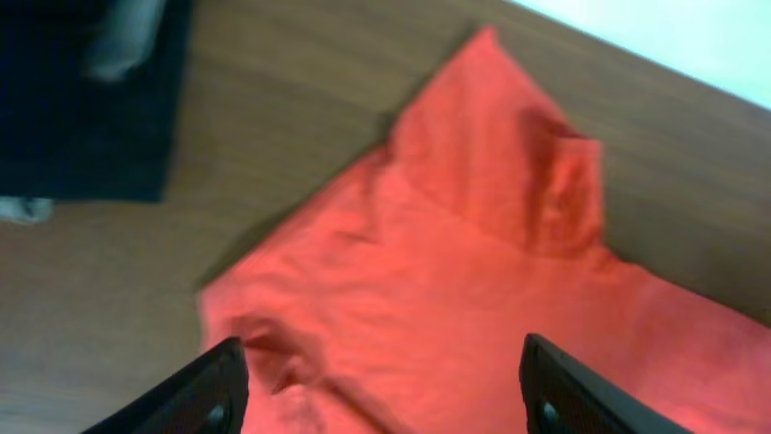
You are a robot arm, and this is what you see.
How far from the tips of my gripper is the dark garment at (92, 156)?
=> 0.241 m.
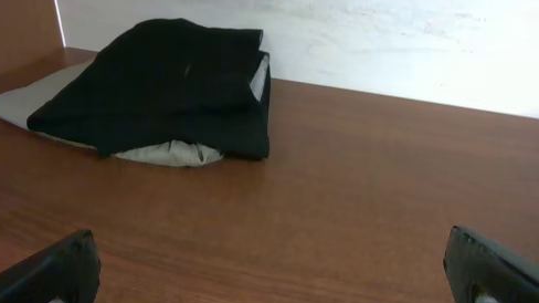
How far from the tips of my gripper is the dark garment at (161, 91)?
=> 0.392 m.
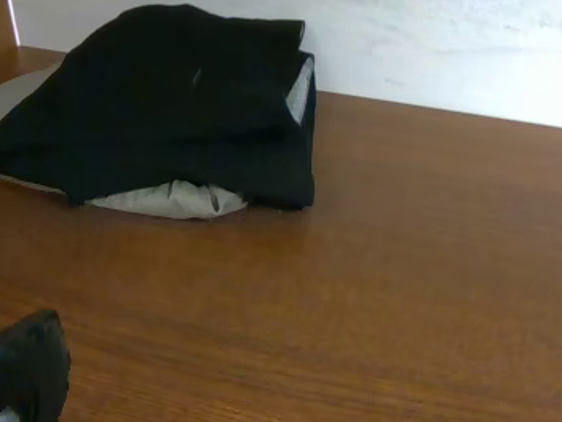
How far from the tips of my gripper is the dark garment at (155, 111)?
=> 0.390 m.
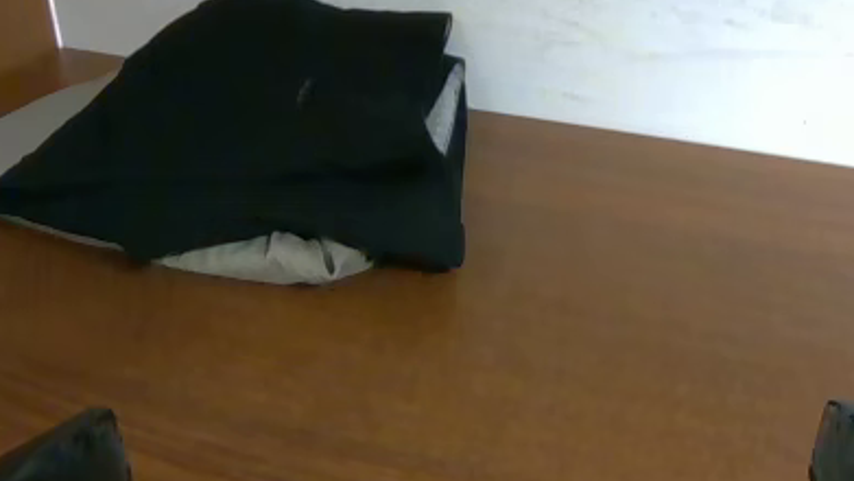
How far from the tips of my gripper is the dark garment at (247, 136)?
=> 0.391 m.
